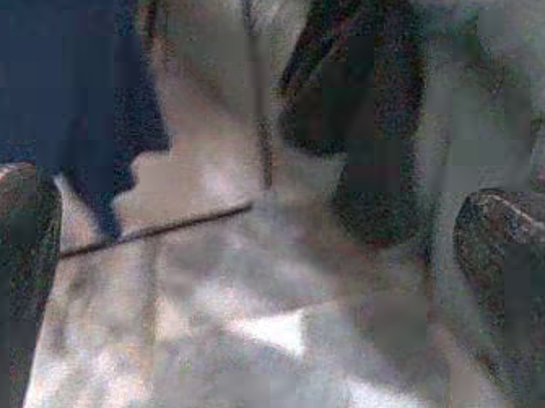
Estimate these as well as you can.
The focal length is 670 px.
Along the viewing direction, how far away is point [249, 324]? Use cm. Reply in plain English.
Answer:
The camera sees point [249, 324] at a depth of 108.6 cm.
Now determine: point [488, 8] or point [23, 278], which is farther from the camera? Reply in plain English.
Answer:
Of point [488, 8] and point [23, 278], the one sitting further away is point [488, 8].
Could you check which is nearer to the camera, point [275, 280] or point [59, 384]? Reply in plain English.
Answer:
Looking at point [275, 280] and point [59, 384], the camera sits closer to point [59, 384].
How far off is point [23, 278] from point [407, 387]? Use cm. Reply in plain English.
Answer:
As the crow flies, point [407, 387] to point [23, 278] is 99.6 cm.
